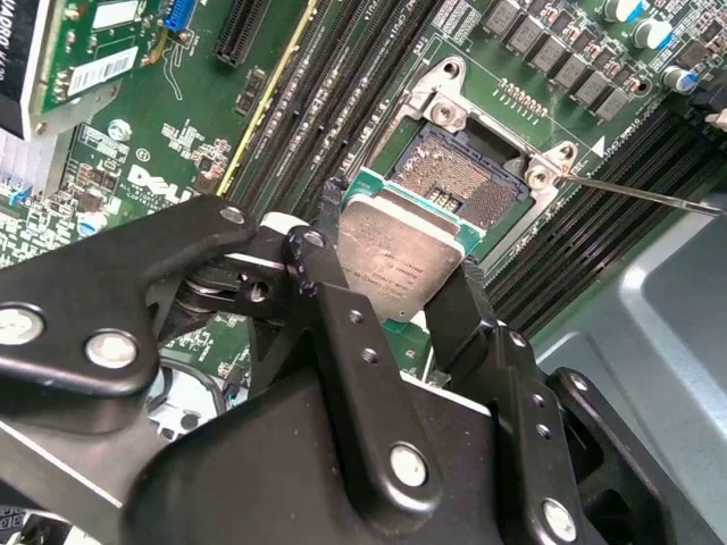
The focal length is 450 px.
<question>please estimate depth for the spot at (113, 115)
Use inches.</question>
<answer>around 6.5 in</answer>
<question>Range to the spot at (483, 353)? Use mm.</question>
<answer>around 120 mm</answer>
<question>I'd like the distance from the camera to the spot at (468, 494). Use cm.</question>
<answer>around 7.2 cm</answer>
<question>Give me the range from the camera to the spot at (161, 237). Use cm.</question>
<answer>around 8.7 cm</answer>
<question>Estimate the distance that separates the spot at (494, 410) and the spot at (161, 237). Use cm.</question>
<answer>around 7.7 cm</answer>
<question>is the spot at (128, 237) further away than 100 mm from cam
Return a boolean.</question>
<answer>false</answer>
